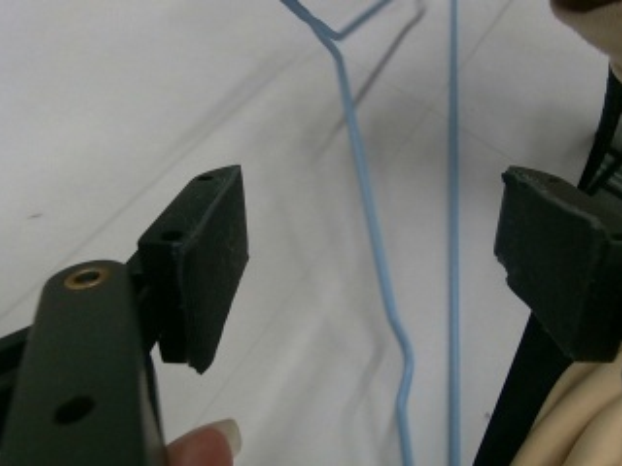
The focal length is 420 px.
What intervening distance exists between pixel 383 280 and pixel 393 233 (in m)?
0.029

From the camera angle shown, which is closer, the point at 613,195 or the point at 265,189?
the point at 265,189

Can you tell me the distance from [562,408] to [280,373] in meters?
0.136

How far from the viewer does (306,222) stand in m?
0.226

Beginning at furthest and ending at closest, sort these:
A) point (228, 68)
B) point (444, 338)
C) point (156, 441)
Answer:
point (228, 68) > point (444, 338) > point (156, 441)

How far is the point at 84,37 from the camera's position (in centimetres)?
26.5

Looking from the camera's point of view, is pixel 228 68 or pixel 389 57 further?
pixel 389 57

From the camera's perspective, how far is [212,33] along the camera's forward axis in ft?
0.923

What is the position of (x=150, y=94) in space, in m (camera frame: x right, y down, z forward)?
(-0.092, -0.080, 0.252)

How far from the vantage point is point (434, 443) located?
182mm

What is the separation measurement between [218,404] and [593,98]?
1.100 feet

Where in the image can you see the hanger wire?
(362, 183)

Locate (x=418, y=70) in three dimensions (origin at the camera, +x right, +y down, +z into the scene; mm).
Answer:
(77, -115, 292)

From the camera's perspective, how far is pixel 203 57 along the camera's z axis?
0.270 metres

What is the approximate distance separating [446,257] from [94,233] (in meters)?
0.178

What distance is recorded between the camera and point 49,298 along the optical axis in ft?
0.238

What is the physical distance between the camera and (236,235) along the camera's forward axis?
0.343 ft

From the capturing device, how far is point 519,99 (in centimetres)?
29.3
